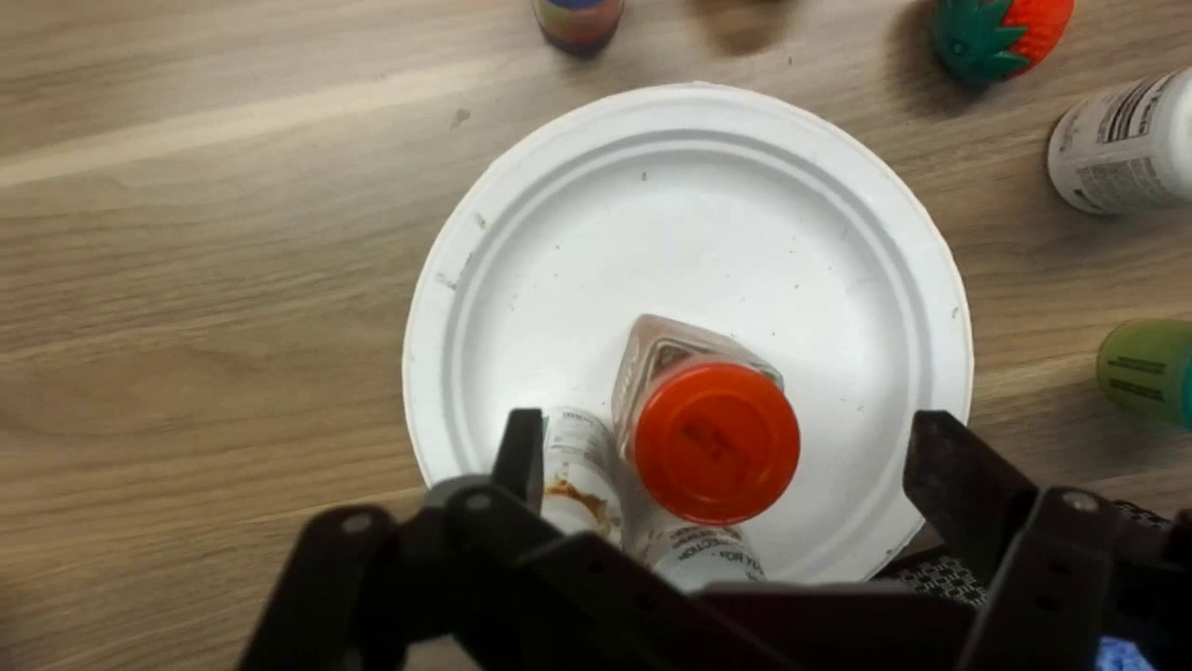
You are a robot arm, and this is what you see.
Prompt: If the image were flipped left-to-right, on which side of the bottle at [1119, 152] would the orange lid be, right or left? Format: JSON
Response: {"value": "right"}

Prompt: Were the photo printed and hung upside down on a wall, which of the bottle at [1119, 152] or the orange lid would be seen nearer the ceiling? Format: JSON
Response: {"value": "the orange lid"}

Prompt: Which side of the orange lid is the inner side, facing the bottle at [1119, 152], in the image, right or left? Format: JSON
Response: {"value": "right"}

